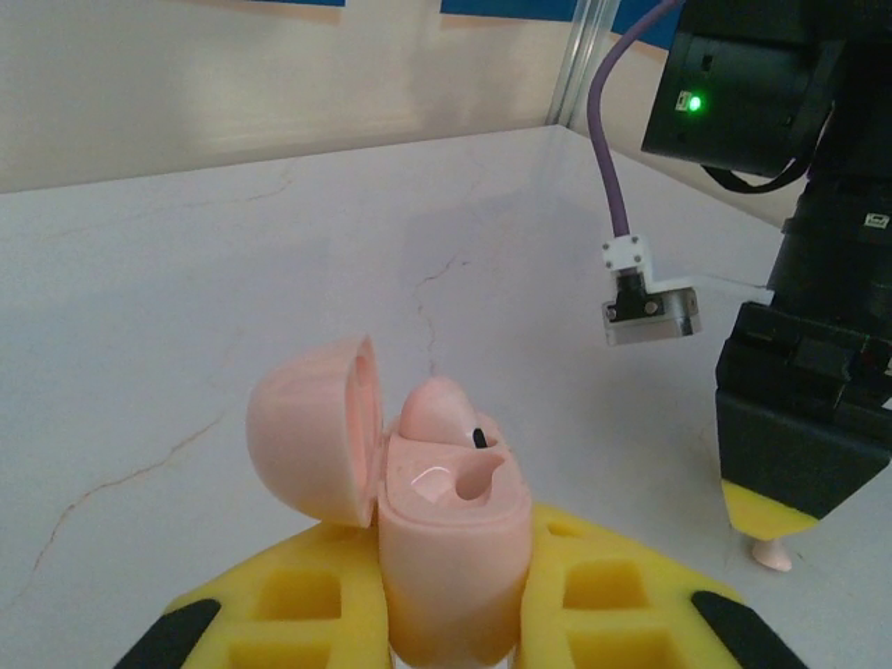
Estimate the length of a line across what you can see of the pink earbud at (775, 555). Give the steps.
Physical size: about 1.7 cm
Edges: (753, 555), (788, 555)
Apparent size = 788 - 753 = 35 px
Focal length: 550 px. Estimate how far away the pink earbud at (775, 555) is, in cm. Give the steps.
Depth = focal length * physical size / apparent size = 550 * 1.7 / 35 = 26.7 cm
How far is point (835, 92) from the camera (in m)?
0.206
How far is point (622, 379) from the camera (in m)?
0.354
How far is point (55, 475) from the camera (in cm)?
23.0
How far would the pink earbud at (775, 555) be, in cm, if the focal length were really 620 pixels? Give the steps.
Depth = focal length * physical size / apparent size = 620 * 1.7 / 35 = 30.1 cm
